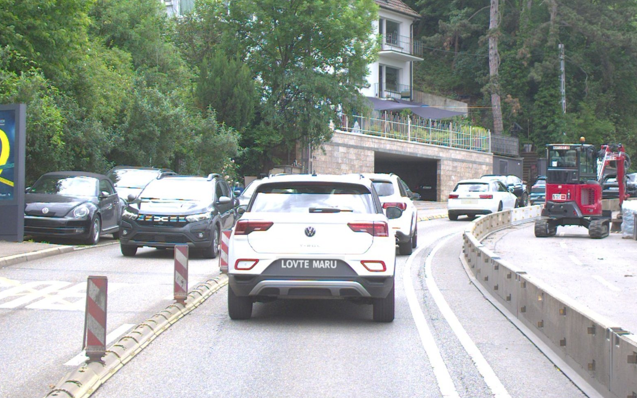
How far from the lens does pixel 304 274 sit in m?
13.8

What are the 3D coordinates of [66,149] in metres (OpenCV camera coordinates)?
(-6.34, -1.24, 35.24)

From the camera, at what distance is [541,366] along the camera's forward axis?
11.7 metres

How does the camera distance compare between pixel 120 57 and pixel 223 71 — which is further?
pixel 223 71

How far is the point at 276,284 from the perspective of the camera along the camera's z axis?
13761mm

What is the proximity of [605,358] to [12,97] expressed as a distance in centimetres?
2241

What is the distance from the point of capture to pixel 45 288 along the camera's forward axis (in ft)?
59.5

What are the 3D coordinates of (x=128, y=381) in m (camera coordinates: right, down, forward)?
(-1.40, 1.34, 10.34)

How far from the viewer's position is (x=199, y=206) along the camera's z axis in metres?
26.1

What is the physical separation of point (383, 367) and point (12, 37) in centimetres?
2280

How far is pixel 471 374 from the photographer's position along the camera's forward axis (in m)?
11.1

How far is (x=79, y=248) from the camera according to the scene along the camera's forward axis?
85.7 ft

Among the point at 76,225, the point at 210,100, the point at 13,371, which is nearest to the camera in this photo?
the point at 13,371

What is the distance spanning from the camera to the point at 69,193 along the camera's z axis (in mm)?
29094

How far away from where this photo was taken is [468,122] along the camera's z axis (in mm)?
78347

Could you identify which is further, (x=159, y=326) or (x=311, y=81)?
(x=311, y=81)

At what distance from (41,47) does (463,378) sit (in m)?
23.6

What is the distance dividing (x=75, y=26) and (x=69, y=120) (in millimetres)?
4847

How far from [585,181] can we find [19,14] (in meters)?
15.2

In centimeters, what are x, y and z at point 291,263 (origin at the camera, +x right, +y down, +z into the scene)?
(-27, 62, 1377)

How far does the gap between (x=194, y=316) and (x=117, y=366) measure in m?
4.36

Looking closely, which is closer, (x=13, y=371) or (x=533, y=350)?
(x=13, y=371)

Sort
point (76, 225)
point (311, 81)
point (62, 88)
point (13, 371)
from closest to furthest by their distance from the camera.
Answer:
point (13, 371), point (76, 225), point (62, 88), point (311, 81)
